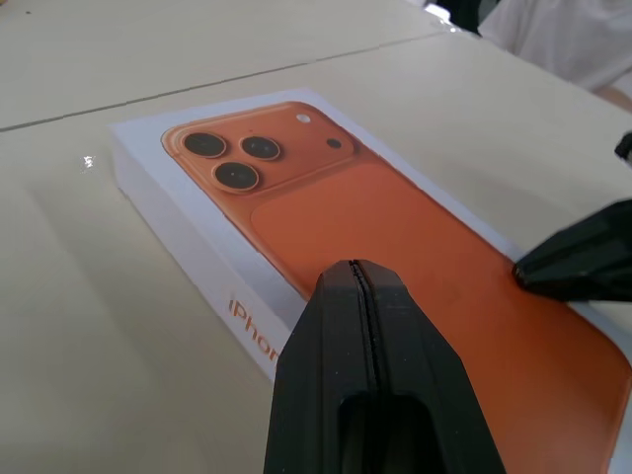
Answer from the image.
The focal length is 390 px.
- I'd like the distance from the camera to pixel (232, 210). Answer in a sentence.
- In camera coordinates, pixel (232, 210) has a depth of 0.118 metres.
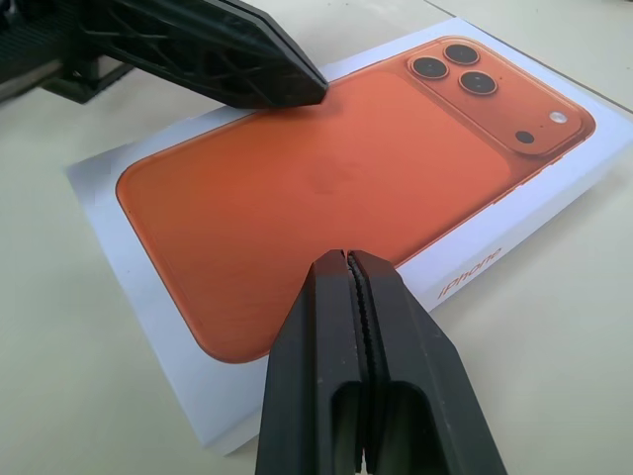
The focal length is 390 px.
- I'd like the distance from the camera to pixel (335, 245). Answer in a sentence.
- In camera coordinates, pixel (335, 245) has a depth of 0.110 metres.
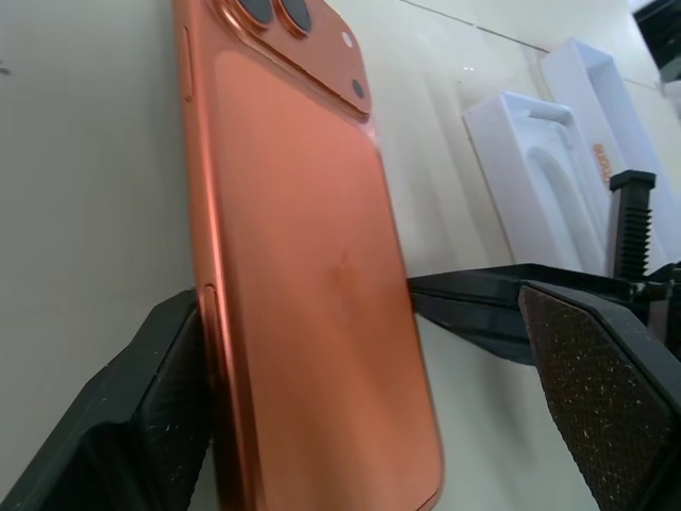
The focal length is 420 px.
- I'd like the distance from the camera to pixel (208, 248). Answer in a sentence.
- In camera coordinates, pixel (208, 248) has a depth of 0.082 metres.
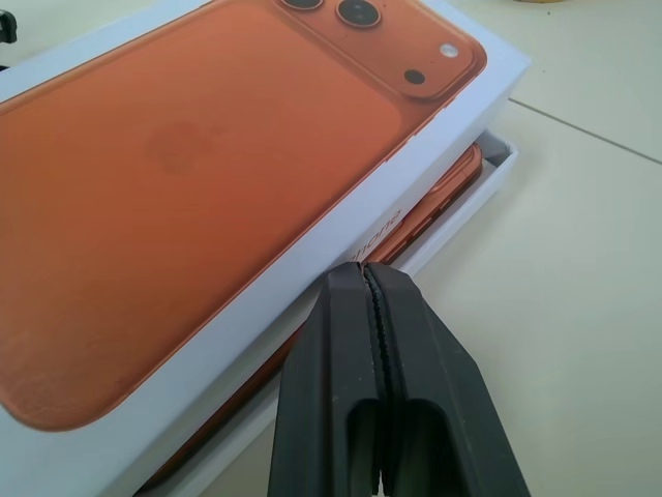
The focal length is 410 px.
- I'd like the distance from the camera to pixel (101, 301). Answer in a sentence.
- In camera coordinates, pixel (101, 301) has a depth of 0.081 metres.
